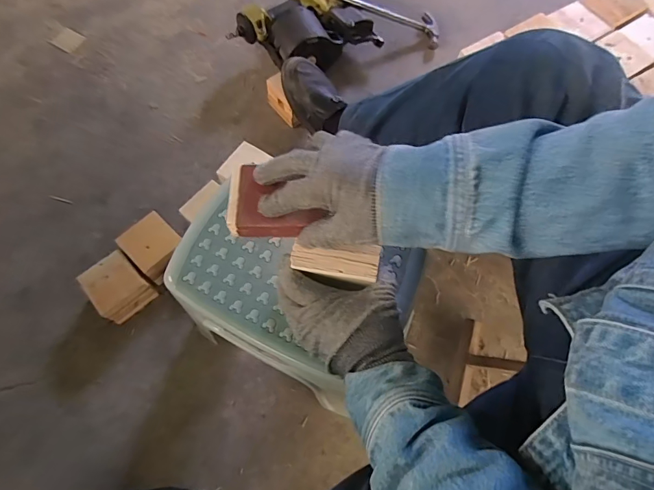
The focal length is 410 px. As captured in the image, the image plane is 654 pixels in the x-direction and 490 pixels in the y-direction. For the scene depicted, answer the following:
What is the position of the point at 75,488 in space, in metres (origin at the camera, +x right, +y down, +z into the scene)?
(-0.430, 0.416, 0.704)

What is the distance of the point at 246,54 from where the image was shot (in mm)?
1046

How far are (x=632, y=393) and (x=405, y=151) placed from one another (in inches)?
9.34

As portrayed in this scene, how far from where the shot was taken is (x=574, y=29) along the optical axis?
0.774 metres

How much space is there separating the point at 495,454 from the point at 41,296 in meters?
0.883

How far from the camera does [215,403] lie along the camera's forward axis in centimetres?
75.9

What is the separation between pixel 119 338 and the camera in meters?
0.803

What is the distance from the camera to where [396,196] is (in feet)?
1.134

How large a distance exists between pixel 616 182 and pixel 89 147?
1.014m

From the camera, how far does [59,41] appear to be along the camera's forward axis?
1.084m

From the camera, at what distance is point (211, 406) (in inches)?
29.76

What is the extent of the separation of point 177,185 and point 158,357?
0.373 m

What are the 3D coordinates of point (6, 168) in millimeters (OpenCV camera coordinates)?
(-726, -174, 933)

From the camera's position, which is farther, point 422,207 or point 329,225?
point 329,225

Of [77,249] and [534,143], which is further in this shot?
[77,249]

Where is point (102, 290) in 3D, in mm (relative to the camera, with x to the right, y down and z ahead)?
(-412, 84, 758)

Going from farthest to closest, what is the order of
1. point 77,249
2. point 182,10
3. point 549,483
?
point 182,10 → point 77,249 → point 549,483

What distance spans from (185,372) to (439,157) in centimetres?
64.5

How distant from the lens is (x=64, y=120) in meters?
0.981

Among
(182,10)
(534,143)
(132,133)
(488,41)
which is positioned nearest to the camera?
(534,143)

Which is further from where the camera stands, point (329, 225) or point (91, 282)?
point (91, 282)

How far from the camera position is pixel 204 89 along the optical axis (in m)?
1.025

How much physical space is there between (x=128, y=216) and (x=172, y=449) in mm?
478
